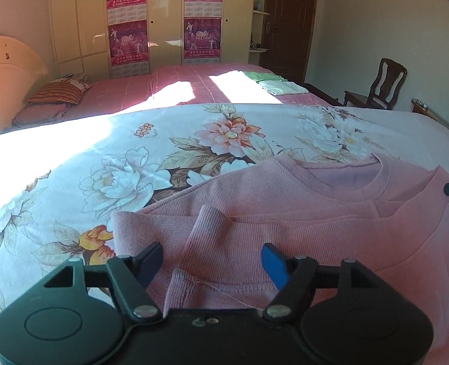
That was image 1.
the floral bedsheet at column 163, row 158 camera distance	255 mm
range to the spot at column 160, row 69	1563 mm
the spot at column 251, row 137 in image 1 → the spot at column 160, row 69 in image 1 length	1603 mm
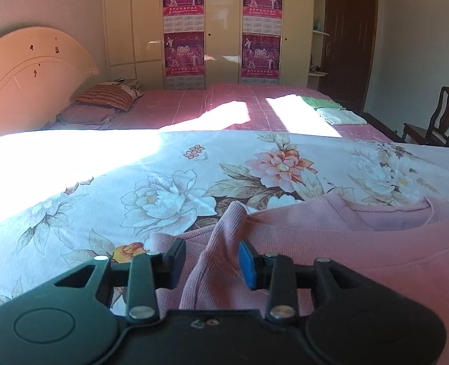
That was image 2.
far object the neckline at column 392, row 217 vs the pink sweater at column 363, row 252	the neckline
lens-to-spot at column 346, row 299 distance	61 mm
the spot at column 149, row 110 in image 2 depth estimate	1370 mm
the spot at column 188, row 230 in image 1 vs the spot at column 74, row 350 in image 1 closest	the spot at column 74, row 350 in image 1
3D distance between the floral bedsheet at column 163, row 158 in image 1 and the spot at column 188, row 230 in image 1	115 mm
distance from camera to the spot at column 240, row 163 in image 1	259 mm
